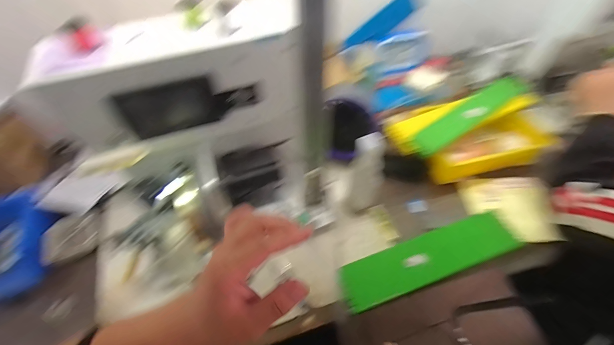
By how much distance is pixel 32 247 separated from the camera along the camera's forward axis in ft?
1.785

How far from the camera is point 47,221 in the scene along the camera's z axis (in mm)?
570

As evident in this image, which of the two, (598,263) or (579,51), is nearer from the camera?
(598,263)

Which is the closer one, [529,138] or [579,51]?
[529,138]

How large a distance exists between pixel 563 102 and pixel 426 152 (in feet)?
1.379

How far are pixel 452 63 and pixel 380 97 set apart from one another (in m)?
0.276

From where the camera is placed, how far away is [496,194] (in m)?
0.627

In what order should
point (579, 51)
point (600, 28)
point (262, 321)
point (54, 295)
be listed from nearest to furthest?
point (262, 321) < point (54, 295) < point (600, 28) < point (579, 51)

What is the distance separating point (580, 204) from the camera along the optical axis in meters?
0.499

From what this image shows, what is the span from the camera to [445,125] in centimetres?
62.7

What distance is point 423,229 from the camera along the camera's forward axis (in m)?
0.602

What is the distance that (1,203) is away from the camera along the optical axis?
21.71 inches

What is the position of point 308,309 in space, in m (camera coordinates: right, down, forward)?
(0.002, 0.233, 0.500)

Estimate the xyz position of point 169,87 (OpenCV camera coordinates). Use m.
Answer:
(-0.186, -0.115, 0.400)

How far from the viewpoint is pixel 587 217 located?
48.5 centimetres

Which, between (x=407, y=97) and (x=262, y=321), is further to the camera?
(x=407, y=97)

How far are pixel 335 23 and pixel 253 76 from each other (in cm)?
39.5

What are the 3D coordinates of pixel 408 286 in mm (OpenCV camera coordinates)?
(175, 198, 510)

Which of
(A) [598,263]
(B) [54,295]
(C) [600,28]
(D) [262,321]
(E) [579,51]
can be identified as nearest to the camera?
(D) [262,321]

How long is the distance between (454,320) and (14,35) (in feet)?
4.482

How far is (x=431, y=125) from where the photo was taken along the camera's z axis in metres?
0.619

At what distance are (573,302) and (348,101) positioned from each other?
725mm

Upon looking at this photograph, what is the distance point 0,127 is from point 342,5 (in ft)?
2.483
